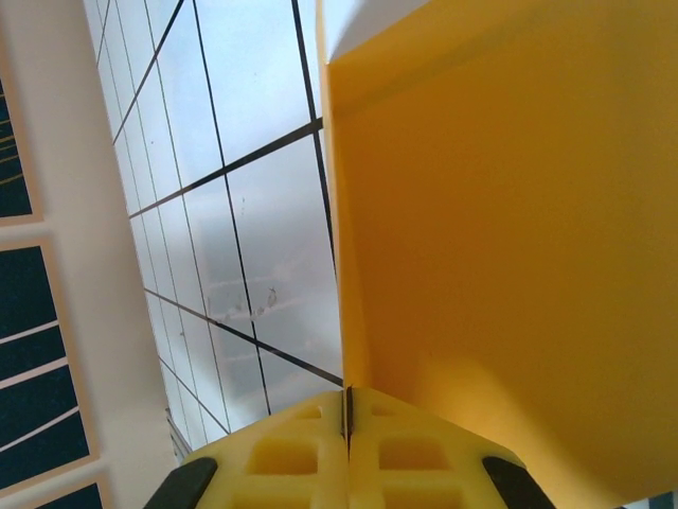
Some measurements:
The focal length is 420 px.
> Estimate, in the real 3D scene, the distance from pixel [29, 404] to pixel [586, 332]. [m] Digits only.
0.694
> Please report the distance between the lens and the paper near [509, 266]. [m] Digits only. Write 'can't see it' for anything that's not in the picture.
0.092
